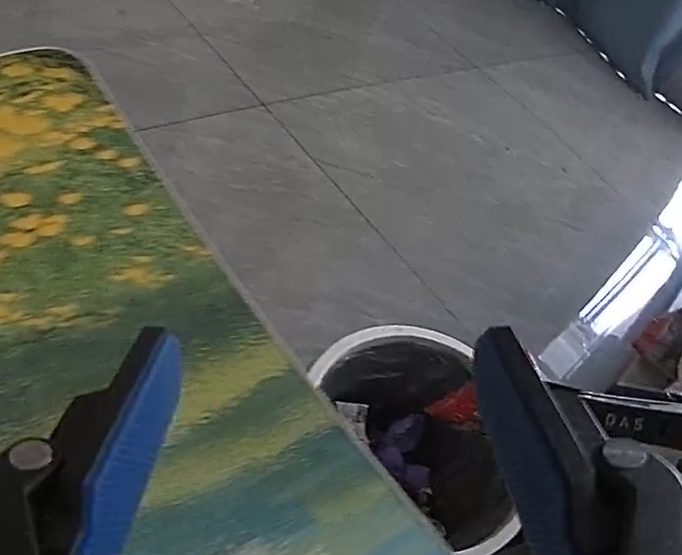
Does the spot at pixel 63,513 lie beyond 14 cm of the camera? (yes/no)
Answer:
No
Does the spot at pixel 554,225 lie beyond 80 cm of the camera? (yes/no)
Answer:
Yes
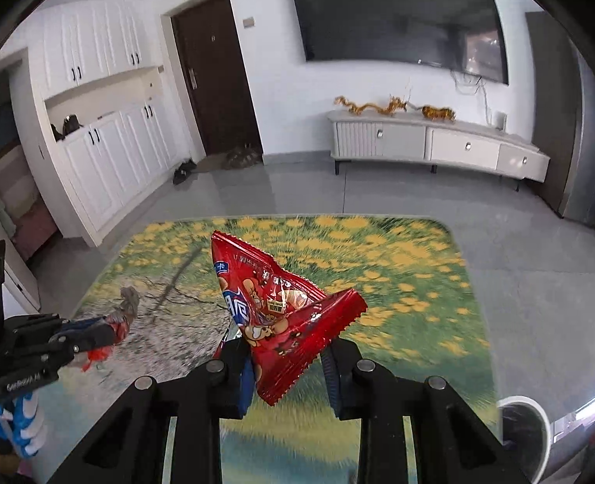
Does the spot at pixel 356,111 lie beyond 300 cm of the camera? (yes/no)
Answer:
No
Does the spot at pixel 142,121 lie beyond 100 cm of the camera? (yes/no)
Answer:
Yes
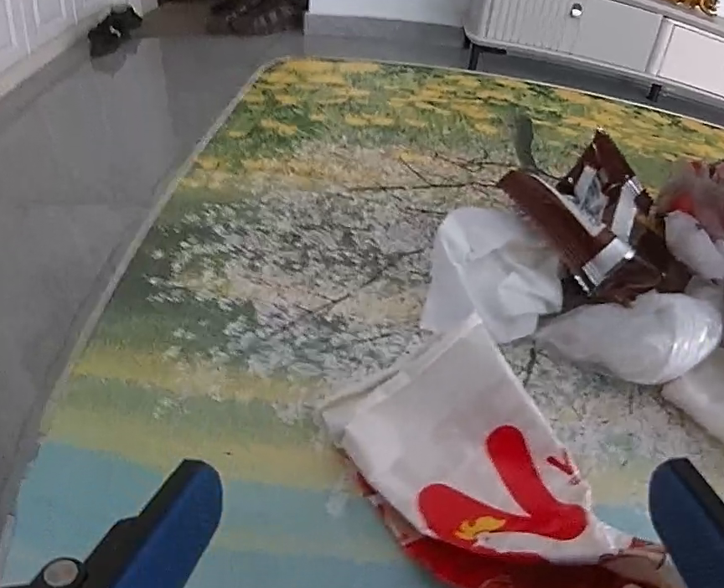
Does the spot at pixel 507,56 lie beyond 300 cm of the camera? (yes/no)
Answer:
No
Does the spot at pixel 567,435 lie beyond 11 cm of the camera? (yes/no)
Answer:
Yes
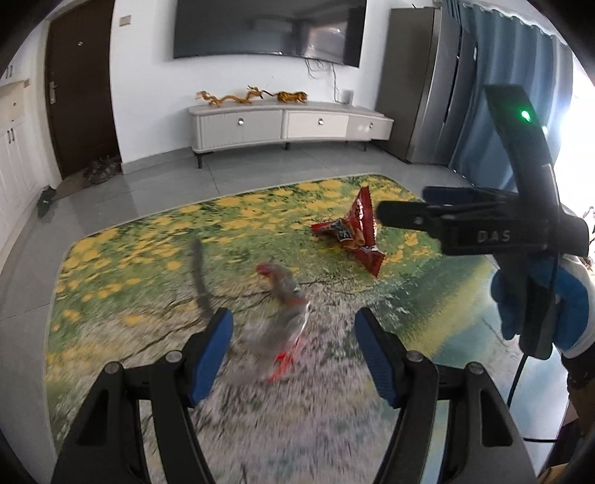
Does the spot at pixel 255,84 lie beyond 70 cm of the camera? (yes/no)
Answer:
Yes
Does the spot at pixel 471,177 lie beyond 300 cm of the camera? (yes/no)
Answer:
No
